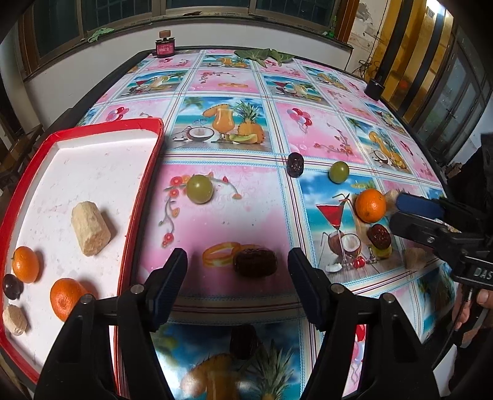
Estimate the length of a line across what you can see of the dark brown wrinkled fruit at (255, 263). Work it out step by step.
Physical size ≈ 2.1 cm
Edge pixels: (255, 248), (255, 278)
Size in pixels = 278 − 248 = 30 px
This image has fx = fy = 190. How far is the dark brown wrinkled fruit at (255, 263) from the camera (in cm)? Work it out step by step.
Distance from the camera = focal length × physical size / size in pixels = 190 × 2.1 / 30 = 13.3 cm
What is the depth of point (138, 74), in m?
0.336
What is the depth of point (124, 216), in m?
0.148
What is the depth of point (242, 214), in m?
0.165
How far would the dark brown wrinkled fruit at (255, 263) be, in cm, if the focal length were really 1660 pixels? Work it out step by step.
Distance from the camera = focal length × physical size / size in pixels = 1660 × 2.1 / 30 = 116.2 cm
